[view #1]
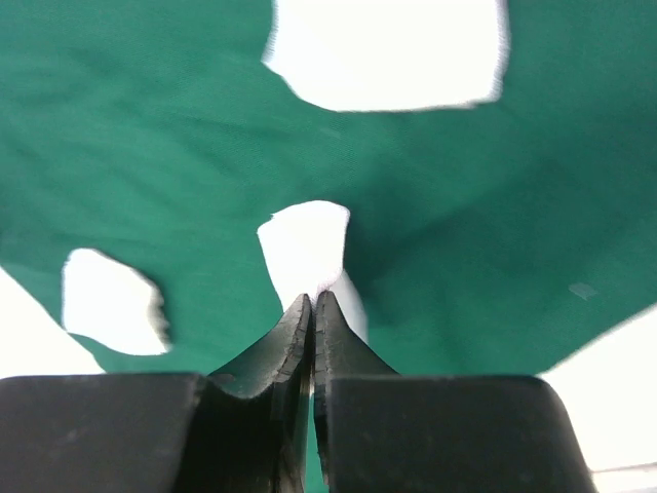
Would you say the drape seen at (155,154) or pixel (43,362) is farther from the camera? pixel (43,362)
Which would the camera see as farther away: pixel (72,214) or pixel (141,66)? pixel (72,214)
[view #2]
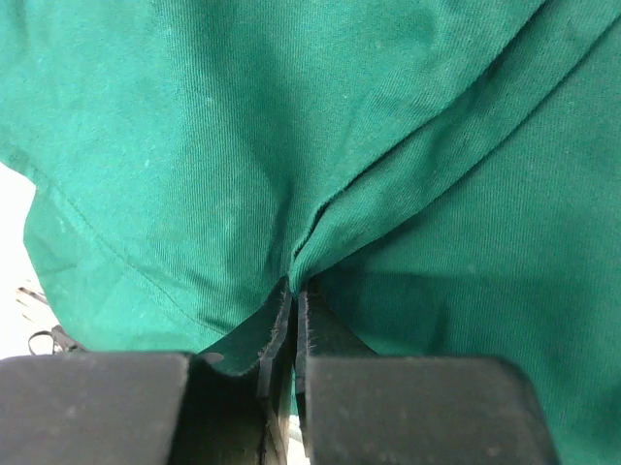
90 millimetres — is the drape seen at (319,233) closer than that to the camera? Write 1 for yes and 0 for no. 0
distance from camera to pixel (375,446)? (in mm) 29
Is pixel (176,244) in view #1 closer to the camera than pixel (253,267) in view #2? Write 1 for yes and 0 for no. 0
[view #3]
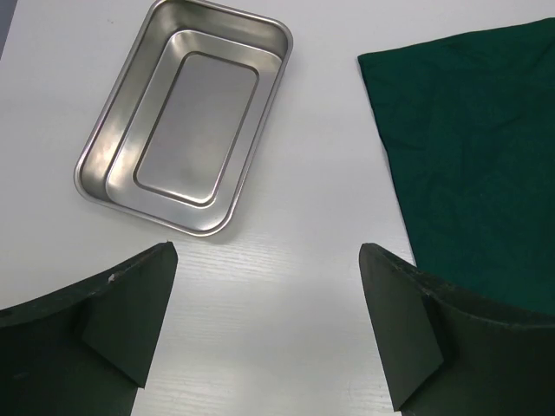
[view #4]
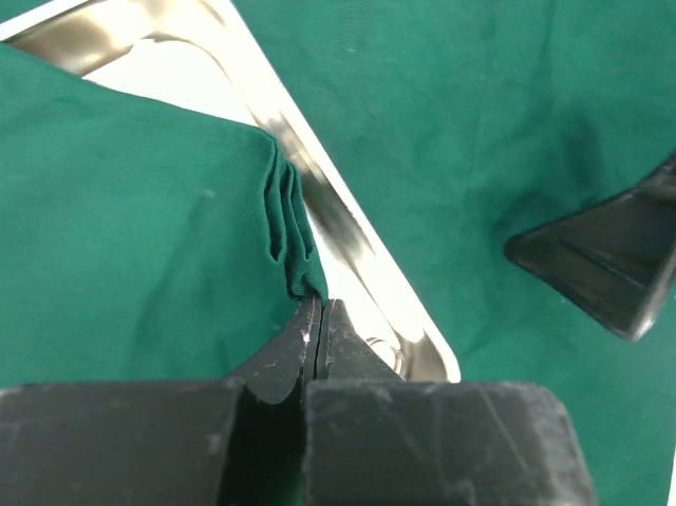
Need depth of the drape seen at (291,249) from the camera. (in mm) 146
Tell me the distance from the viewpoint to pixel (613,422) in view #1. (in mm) 159
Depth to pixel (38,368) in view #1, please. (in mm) 342
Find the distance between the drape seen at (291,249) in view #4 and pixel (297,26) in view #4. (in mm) 140
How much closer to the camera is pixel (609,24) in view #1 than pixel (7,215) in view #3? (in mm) 244
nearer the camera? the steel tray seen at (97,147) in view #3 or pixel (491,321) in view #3 pixel (491,321) in view #3
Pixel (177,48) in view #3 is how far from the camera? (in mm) 398
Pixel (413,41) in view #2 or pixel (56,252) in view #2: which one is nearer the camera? pixel (413,41) in view #2
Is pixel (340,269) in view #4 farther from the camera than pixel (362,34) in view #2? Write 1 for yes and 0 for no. 1
